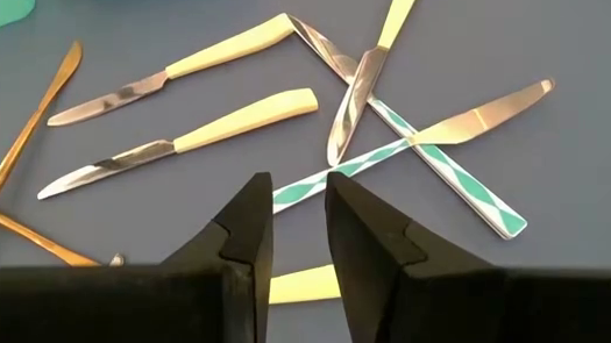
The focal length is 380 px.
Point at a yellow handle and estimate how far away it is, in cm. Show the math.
Pixel: (289, 104)
Endpoints: (173, 141), (314, 96)
Apparent span = sqrt((314 - 173)^2 + (141 - 96)^2) = 148 px
Actual span: about 10.9 cm
Depth = focal length * actual span / apparent span = 380 * 10.9 / 148 = 28.0 cm
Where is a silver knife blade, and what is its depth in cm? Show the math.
Pixel: (139, 88)
Endpoints: (50, 126), (167, 77)
Apparent span = sqrt((167 - 50)^2 + (126 - 77)^2) = 127 px
Actual span: about 10.3 cm
Depth = focal length * actual span / apparent span = 380 * 10.3 / 127 = 30.8 cm
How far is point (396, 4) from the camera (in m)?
0.313
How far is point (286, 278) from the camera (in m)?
0.229
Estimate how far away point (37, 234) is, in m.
0.264
